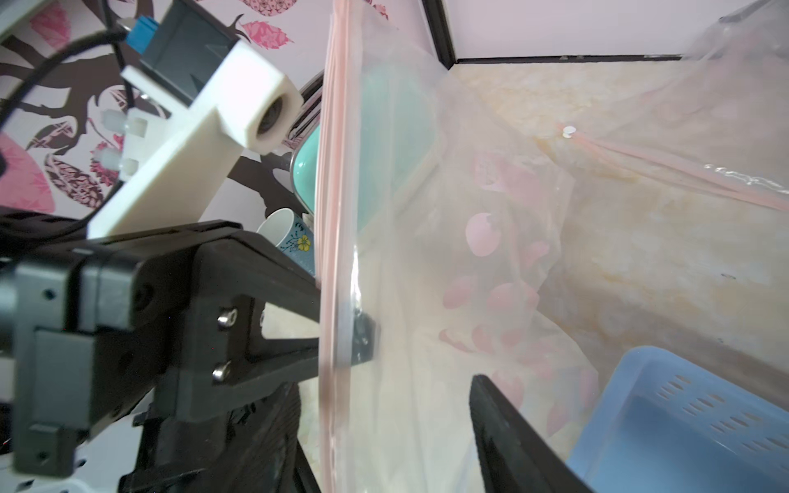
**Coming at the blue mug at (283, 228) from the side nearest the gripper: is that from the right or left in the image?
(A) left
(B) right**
(B) right

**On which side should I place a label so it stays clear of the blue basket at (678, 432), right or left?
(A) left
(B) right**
(A) left

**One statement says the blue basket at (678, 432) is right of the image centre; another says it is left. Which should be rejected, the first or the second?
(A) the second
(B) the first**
(A) the second

